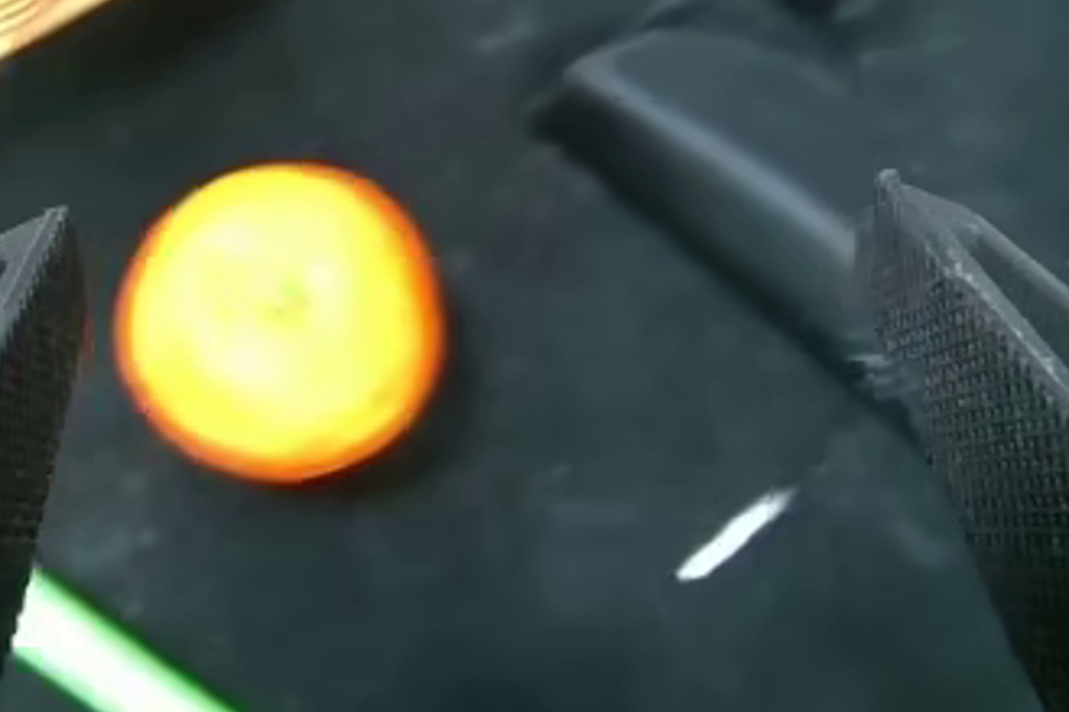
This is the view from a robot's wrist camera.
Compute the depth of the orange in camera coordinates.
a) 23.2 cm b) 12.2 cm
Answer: a) 23.2 cm
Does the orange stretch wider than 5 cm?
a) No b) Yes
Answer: b) Yes
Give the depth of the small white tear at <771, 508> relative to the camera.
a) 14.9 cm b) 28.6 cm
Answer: b) 28.6 cm
